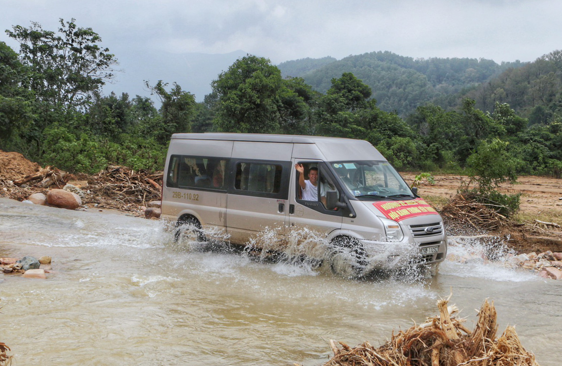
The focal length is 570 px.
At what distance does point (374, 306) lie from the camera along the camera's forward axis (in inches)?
304

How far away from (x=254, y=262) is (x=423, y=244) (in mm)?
3013

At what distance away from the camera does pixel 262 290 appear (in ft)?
27.7

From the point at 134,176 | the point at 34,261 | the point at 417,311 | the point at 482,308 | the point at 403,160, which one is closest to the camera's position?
the point at 482,308

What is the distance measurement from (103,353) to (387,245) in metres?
4.39

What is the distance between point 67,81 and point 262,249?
26.3 m

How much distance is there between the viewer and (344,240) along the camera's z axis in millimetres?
8840

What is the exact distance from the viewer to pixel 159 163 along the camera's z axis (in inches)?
929

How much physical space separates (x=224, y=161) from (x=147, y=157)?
14048 mm

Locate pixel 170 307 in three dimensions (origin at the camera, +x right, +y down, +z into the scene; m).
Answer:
(-1.47, 1.65, 7.49)

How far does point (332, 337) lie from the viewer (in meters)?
6.42

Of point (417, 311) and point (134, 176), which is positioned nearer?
point (417, 311)

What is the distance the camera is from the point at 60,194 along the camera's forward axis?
17.1 metres

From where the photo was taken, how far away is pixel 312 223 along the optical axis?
360 inches

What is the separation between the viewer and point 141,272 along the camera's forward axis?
9.41 m

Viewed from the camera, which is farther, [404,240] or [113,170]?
[113,170]

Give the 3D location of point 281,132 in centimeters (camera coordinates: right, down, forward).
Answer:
(-1, -291, 3266)

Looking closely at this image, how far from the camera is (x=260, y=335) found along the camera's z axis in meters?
6.48

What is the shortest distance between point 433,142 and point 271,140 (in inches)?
1052

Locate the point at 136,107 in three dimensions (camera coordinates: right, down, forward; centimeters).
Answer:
(-887, -464, 3458)

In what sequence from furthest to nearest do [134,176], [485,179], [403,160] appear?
[403,160]
[134,176]
[485,179]

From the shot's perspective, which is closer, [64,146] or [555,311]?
[555,311]

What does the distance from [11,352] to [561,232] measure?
11683mm
